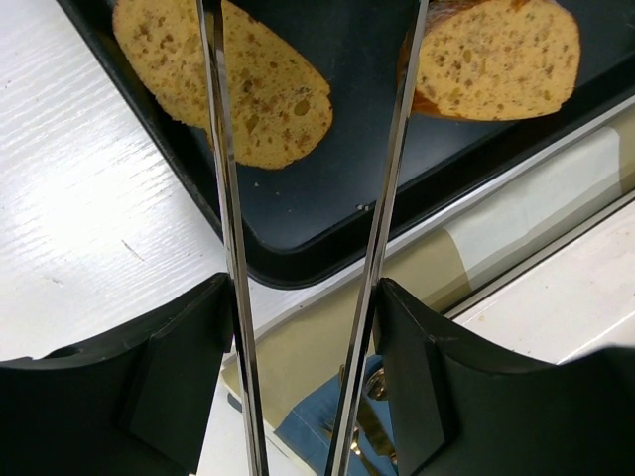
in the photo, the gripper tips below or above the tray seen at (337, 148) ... below
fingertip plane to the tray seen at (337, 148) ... 4.3 inches
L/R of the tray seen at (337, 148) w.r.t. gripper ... right
